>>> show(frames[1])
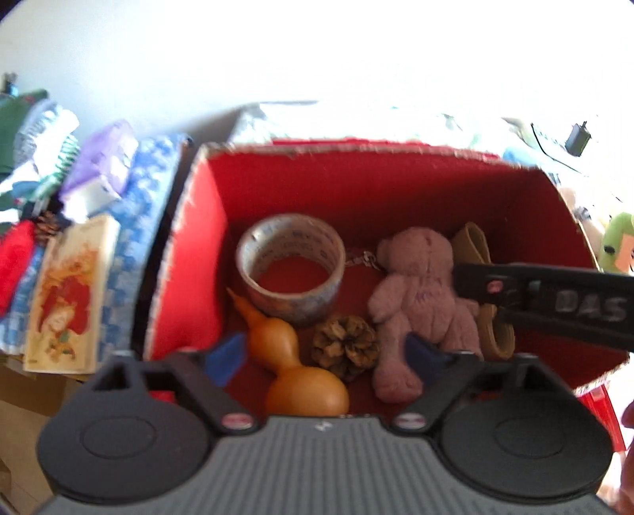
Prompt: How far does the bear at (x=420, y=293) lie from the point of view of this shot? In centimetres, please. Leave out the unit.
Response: 23.3

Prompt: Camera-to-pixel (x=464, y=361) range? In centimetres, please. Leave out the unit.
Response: 9.1

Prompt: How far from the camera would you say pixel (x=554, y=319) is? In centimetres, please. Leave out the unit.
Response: 7.0

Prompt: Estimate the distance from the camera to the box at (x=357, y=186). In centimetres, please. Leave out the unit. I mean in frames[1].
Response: 22.9

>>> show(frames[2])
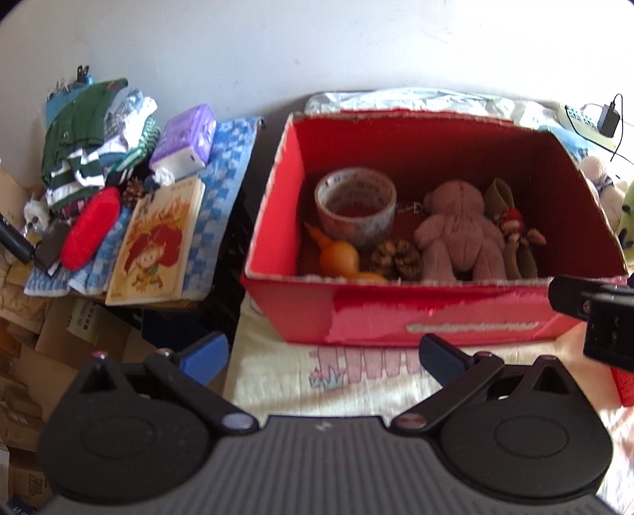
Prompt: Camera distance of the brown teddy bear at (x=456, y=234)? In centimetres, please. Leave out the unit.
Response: 27.6

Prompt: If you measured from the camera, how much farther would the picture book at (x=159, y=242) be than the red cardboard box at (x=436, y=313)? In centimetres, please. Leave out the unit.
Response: 18.8

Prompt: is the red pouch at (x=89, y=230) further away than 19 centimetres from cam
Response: Yep

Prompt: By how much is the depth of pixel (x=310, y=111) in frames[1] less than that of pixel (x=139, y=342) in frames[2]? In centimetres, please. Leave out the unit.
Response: 66.9

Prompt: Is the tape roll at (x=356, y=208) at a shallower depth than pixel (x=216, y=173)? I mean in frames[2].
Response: Yep

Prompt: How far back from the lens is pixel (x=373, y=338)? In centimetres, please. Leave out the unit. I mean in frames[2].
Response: 24.3

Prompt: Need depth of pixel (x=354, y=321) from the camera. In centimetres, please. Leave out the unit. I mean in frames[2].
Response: 21.0

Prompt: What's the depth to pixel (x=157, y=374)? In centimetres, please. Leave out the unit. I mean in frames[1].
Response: 7.9

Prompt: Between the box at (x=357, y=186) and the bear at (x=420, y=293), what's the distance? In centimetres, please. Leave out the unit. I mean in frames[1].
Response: 10.1

